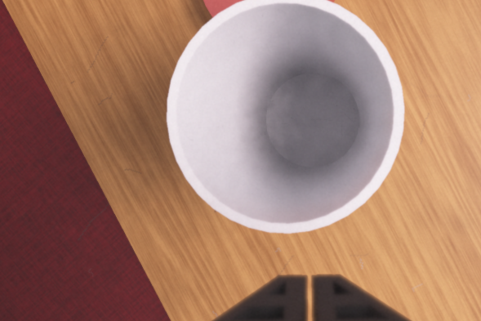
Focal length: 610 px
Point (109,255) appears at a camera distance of 0.319m.
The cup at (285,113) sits 0.180m from the gripper's fingertips.
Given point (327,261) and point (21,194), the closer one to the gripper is point (327,261).
